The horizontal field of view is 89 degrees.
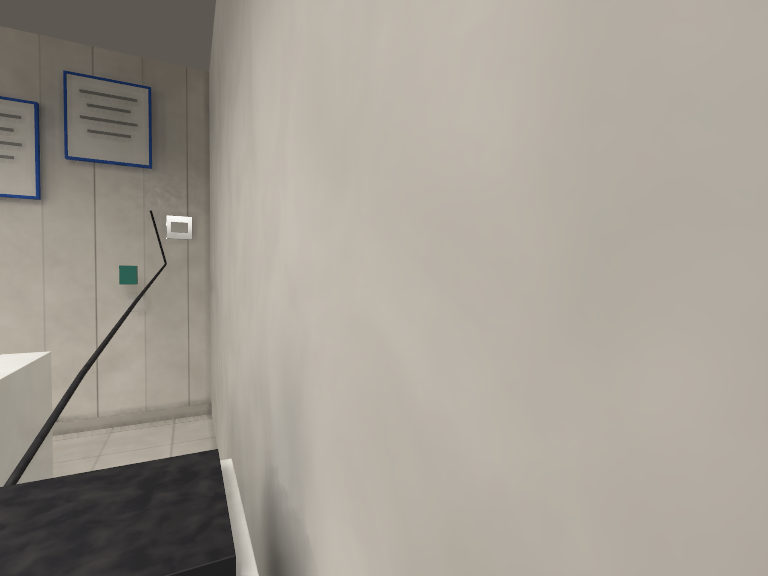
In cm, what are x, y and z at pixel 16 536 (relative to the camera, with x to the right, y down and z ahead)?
(-52.3, 35.4, 55.5)

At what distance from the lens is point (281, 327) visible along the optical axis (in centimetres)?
72.8

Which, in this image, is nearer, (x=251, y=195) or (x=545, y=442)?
(x=545, y=442)

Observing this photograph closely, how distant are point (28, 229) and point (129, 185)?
2.257ft

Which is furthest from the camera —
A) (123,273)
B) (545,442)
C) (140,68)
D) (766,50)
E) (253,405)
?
(140,68)

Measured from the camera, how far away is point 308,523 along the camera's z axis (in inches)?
22.43

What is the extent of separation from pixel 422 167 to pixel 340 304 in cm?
20.5

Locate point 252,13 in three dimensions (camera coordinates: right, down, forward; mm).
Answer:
(-346, -722, 1025)

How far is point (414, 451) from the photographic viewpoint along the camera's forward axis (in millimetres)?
298

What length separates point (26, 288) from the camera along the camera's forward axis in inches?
104.89

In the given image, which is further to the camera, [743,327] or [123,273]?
[123,273]

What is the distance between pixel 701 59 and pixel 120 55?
148.93 inches

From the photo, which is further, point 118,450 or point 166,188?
point 166,188

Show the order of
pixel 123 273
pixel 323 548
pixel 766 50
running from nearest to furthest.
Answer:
1. pixel 766 50
2. pixel 323 548
3. pixel 123 273

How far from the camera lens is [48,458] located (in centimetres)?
130.6

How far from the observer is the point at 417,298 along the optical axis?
293mm

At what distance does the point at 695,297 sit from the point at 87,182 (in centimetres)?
356.0

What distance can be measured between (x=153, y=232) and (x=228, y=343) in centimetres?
178.8

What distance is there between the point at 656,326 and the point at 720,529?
0.219 feet

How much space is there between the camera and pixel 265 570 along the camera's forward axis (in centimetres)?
90.4

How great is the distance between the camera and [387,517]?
0.340 metres

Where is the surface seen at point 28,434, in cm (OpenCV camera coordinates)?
(-104.6, 43.1, 114.7)

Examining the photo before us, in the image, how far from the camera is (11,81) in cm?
260.0
